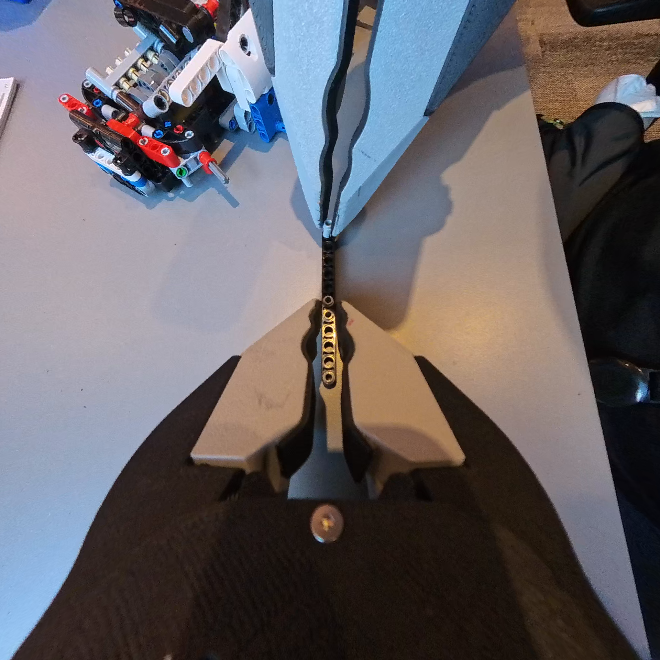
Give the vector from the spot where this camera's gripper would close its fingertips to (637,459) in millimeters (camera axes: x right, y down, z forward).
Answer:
(197, 98, 25)

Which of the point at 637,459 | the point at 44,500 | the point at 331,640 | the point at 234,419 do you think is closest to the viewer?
the point at 331,640

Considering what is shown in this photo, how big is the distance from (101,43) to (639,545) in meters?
0.546

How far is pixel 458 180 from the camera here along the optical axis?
169 mm

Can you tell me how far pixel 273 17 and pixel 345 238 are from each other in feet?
0.302

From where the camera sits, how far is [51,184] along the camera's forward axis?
18.4cm

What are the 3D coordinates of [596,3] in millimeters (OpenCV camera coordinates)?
(217, -266, 226)

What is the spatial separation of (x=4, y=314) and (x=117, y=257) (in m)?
0.072

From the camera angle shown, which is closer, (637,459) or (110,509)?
(110,509)

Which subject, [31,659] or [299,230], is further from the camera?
[299,230]

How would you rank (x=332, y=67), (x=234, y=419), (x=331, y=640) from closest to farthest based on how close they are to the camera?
(x=331, y=640) < (x=234, y=419) < (x=332, y=67)

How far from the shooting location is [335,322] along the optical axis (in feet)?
0.484

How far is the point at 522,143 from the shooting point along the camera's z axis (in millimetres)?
173

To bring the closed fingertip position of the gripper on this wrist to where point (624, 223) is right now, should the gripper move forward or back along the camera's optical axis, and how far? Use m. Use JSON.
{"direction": "forward", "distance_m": 0.043}

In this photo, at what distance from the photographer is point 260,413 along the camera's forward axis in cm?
7.5

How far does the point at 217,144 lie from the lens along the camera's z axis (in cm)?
18.5

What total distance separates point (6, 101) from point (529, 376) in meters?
0.387

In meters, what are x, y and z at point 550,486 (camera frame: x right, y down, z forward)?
(0.103, 0.073, 0.129)

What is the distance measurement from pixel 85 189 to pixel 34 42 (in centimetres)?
15.3

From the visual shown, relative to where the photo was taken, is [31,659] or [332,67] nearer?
[31,659]

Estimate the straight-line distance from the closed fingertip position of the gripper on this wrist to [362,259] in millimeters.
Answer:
34

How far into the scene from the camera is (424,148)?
0.176m

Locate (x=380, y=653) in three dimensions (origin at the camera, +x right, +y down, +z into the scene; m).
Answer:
(0.007, 0.043, 0.037)

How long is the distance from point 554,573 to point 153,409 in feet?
0.543

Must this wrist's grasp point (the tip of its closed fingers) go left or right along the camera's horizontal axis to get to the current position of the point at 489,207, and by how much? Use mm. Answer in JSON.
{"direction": "right", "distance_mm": 95}

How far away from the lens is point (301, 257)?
163 millimetres

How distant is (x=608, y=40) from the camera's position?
3.379 ft
